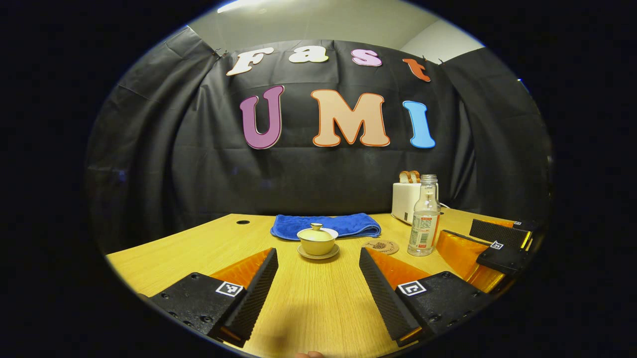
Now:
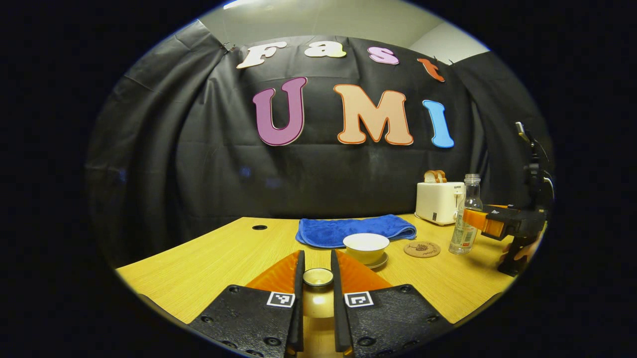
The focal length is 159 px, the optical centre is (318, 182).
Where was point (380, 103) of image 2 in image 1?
[356, 106]
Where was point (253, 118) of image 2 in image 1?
[240, 123]
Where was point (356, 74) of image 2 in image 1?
[335, 79]
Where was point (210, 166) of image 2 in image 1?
[202, 168]
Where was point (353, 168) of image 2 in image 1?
[329, 169]
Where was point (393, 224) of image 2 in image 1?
[360, 222]
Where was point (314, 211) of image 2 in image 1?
[295, 209]
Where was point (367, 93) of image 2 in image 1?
[343, 97]
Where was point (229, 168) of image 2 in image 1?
[218, 170]
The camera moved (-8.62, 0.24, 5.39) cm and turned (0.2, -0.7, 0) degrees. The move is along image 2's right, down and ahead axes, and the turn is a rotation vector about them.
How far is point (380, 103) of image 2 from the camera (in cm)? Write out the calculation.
Match in image 1: (356, 106)
Lens distortion: too large to triangulate
Depth by eye ≈ 58.0 cm
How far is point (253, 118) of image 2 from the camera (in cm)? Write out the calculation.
Match in image 1: (240, 123)
Lens distortion: too large to triangulate
Depth by eye ≈ 61.7 cm
